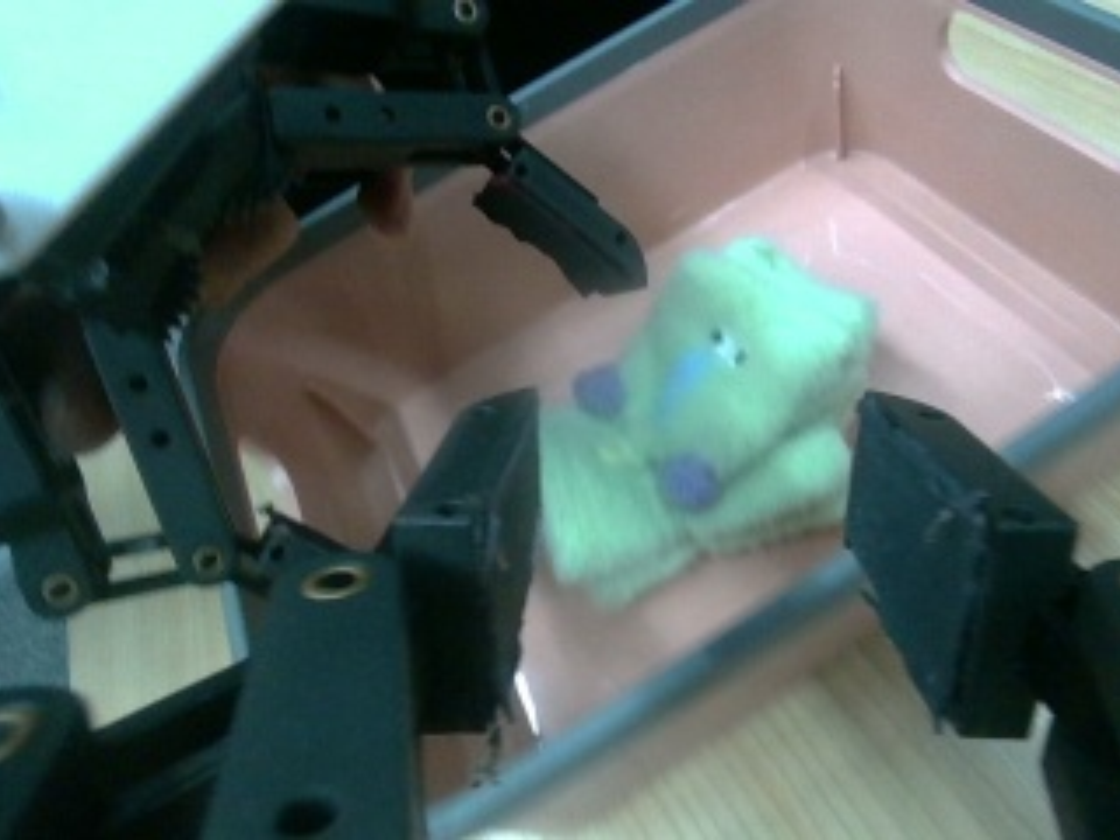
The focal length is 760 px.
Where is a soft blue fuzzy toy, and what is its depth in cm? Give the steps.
Location: (698, 453)
Endpoints: (660, 299), (754, 544)
Apparent size = √((754 - 660)² + (544 - 299)²) = 262 px
Actual size ≈ 8.0 cm
Distance from the camera = focal length · actual size / apparent size = 760 · 8.0 / 262 = 23.2 cm
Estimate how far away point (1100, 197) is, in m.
0.227
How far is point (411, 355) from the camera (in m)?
0.295
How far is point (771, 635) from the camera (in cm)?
14.1
